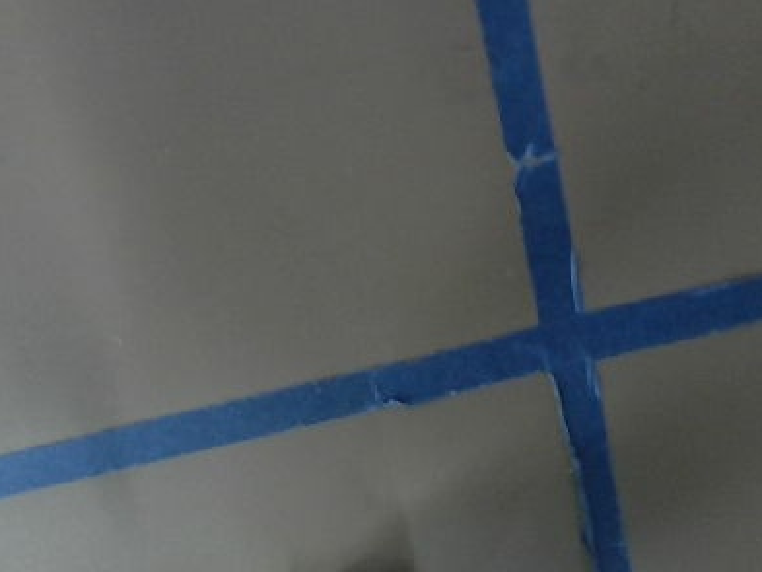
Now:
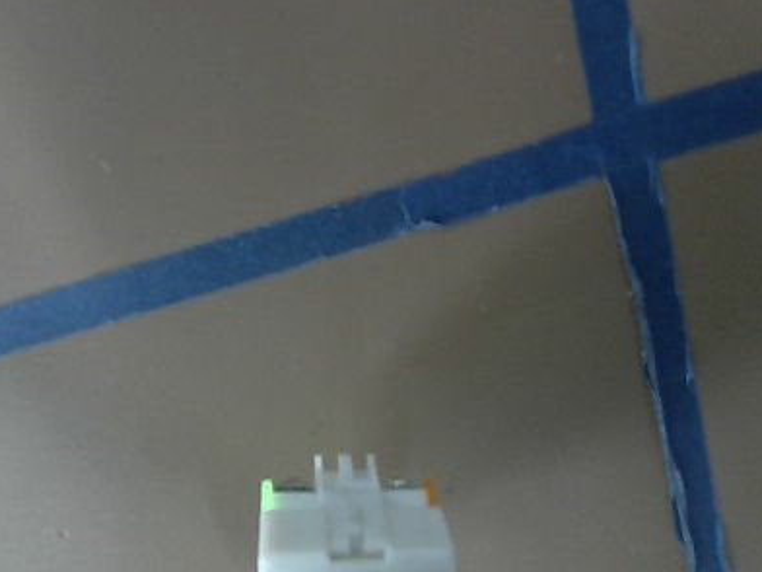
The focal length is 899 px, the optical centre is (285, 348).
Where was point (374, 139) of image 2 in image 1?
[350, 329]
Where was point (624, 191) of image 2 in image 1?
[566, 384]
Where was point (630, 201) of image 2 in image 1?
[571, 392]
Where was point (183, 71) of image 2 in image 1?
[190, 265]
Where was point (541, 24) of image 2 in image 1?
[496, 243]
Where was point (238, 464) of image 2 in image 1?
out of view
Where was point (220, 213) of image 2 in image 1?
[215, 383]
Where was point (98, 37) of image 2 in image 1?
[118, 234]
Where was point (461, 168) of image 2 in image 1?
[425, 357]
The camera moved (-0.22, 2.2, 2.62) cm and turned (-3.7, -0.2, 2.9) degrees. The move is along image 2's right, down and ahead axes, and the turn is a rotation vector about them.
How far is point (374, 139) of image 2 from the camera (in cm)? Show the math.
Match in image 1: (350, 329)
Lens distortion: small
Corrected for the turn = (350, 329) rotated by (3.7, 0.2, -2.9) degrees = (351, 267)
Disparity in y = 267 − 139 = 128 px
Pixels from centre = 267 − 348 = -81 px
Depth = (focal length × move down − pixels from centre × move ahead) ÷ disparity = (899 × 2.2 − (-81) × 2.62) ÷ 128 = (1977.8 − (-212.22)) ÷ 128 = 2190.02 ÷ 128 = 17.1 cm
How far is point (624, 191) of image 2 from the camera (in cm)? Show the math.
Match in image 1: (566, 384)
Lens distortion: small
Corrected for the turn = (566, 384) rotated by (3.7, 0.2, -2.9) degrees = (569, 312)
Disparity in y = 312 − 191 = 121 px
Pixels from centre = 312 − 348 = -36 px
Depth = (focal length × move down − pixels from centre × move ahead) ÷ disparity = (899 × 2.2 − (-36) × 2.62) ÷ 121 = (1977.8 − (-94.32)) ÷ 121 = 2072.12 ÷ 121 = 17.1 cm
